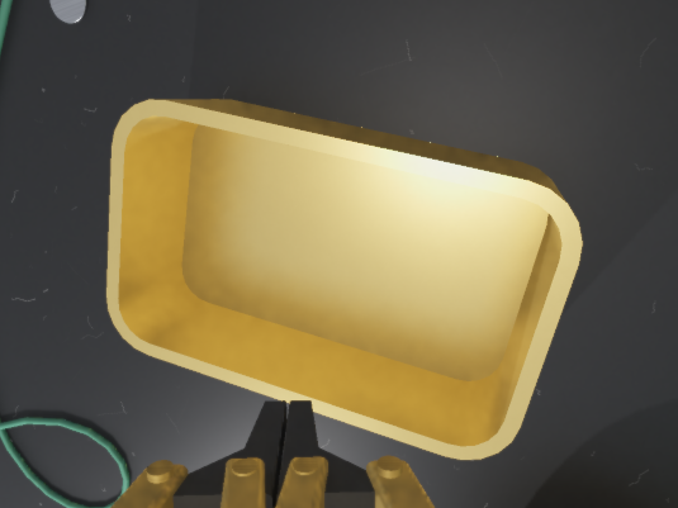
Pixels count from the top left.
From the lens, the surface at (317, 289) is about 10.9 inches away.
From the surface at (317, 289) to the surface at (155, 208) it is 3.6 inches.
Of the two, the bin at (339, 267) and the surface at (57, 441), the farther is the surface at (57, 441).
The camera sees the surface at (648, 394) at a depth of 9.7 inches.
